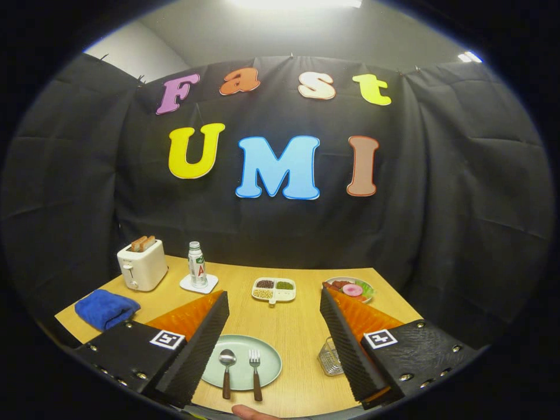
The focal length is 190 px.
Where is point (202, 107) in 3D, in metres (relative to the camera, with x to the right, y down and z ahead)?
(-0.410, -0.643, 0.827)

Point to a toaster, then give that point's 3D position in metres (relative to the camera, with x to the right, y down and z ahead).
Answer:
(142, 265), at (-0.472, 0.215, 0.508)

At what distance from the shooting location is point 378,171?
0.797 m

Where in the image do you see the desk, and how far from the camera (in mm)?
(297, 326), 447 mm

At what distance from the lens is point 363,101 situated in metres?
0.767

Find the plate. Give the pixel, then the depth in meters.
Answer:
[268, 359], 0.300 meters

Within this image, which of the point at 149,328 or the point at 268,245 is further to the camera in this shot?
the point at 268,245

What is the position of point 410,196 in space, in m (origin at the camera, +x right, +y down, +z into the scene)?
(0.644, -0.081, 0.781)

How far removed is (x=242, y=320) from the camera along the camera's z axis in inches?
18.31

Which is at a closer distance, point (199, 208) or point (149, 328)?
point (149, 328)

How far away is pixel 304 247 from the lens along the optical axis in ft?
2.783

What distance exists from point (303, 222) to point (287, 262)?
0.751ft

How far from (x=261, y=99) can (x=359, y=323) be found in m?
1.019

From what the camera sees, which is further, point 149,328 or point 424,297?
point 424,297

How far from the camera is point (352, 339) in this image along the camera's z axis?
0.217 feet

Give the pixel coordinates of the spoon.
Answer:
(227,364)

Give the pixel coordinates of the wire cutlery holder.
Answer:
[330, 356]

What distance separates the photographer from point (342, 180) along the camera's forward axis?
2.664 ft

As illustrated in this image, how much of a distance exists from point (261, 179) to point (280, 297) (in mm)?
560

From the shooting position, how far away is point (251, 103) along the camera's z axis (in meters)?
0.809

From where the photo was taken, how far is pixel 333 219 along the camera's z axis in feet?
2.719

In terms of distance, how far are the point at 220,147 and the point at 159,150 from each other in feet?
1.264
